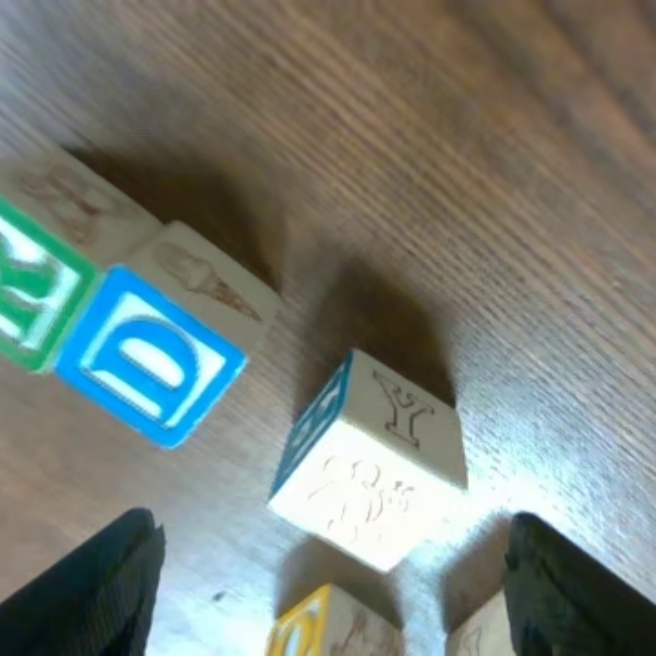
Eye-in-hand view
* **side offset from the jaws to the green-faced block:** 5.9 cm to the left
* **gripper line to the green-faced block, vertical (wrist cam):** 3.4 cm up
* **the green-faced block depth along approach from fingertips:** 2.9 cm
